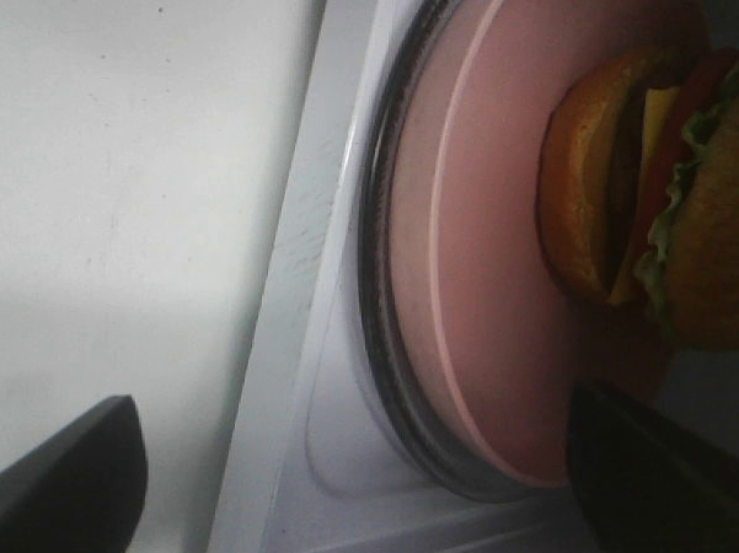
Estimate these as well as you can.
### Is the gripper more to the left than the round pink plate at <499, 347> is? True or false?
True.

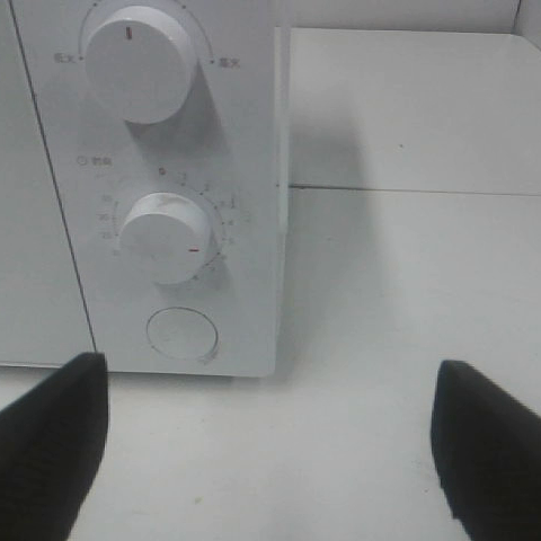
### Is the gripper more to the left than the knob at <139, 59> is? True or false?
False.

